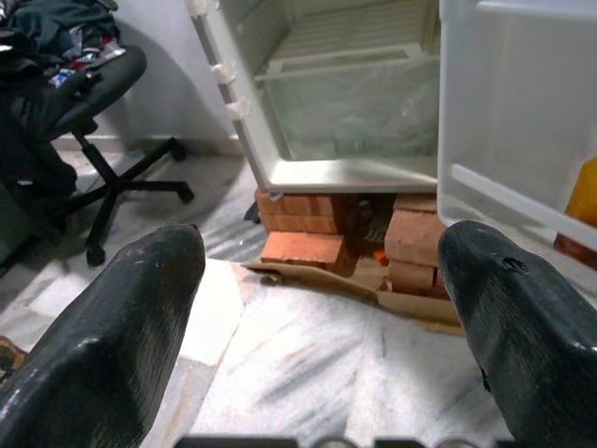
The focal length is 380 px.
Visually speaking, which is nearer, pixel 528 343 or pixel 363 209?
pixel 528 343

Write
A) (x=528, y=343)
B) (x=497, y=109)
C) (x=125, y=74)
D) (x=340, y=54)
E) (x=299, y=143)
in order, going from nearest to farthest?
(x=528, y=343) < (x=497, y=109) < (x=340, y=54) < (x=299, y=143) < (x=125, y=74)

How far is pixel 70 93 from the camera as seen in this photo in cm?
96.9

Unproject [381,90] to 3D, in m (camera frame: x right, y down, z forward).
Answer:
(0.160, -0.265, 0.758)

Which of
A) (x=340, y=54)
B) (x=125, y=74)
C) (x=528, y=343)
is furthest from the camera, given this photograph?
(x=125, y=74)

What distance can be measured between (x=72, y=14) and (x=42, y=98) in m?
0.31

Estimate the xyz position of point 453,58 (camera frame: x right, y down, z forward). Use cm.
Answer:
(18.6, -19.9, 45.8)

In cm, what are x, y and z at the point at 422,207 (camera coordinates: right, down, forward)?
(25.8, -3.0, 80.6)

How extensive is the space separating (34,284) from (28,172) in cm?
48.0

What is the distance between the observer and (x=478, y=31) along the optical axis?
0.42 m

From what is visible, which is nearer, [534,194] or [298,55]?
[534,194]

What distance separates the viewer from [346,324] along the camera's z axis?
2.856 feet

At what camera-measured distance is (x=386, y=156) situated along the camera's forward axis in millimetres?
864

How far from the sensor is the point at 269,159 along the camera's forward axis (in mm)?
897

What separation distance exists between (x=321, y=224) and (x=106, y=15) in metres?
0.88

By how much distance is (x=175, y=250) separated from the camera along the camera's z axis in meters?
0.08

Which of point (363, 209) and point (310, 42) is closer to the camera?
point (310, 42)

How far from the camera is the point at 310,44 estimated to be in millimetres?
801

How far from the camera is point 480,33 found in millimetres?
423

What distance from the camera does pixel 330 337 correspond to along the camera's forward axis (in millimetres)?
859

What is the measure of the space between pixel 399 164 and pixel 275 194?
305 millimetres

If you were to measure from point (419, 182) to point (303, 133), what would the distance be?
0.29m
